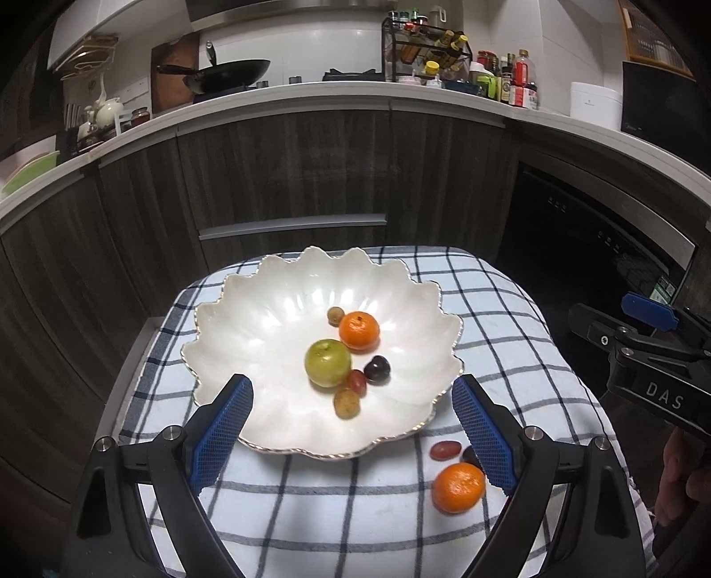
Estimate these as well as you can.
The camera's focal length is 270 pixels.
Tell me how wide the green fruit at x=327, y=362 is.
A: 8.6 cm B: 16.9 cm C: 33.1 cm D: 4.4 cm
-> D
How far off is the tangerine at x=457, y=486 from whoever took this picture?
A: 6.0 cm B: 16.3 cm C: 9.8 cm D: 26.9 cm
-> B
